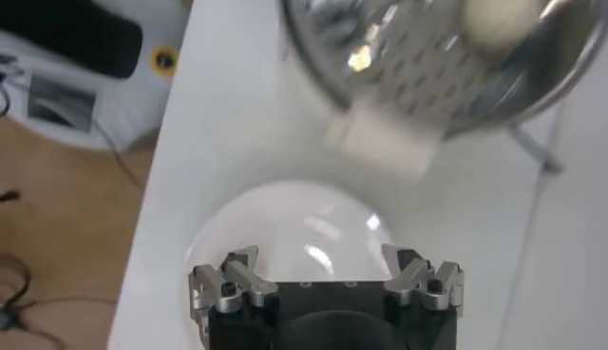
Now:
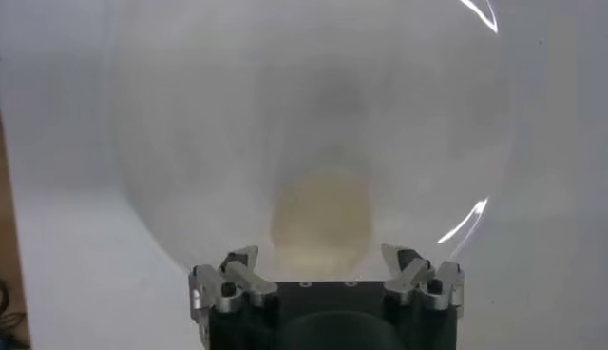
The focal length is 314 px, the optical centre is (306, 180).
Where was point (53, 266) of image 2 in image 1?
[125, 333]
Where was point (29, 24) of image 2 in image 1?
[158, 213]
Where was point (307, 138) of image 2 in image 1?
hidden
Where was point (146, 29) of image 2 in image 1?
[212, 231]
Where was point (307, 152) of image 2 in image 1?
hidden
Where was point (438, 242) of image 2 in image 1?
out of view
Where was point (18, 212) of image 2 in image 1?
[119, 301]
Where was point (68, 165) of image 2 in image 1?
[151, 283]
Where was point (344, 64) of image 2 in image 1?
[308, 265]
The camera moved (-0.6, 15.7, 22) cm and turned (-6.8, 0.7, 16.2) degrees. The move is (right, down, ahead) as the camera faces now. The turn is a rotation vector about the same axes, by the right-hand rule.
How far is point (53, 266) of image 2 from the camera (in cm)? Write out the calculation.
Same point in image 1: (125, 333)
Lens distortion: small
Corrected for the turn = (125, 333) rotated by (6.8, -0.7, -16.2) degrees = (173, 332)
Parallax in x = 173 - 53 = 120 px
Pixels from centre = 173 - 306 = -133 px
Depth = (focal length × move right - pixels from centre × move ahead) / parallax = (314 × (-0.6) - (-133) × 22) / 120 = (-188.4 - (-2926)) / 120 = 2737.6 / 120 = 22.8 cm
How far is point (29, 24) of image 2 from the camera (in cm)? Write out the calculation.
Same point in image 1: (158, 213)
Lens distortion: small
Corrected for the turn = (158, 213) rotated by (6.8, -0.7, -16.2) degrees = (165, 216)
Parallax in y = 216 - 24 = 192 px
Pixels from centre = 216 - 180 = 36 px
Depth = (focal length × move down - pixels from centre × move ahead) / parallax = (314 × 15.7 - 36 × 22) / 192 = (4929.8 - 792) / 192 = 4137.8 / 192 = 21.6 cm
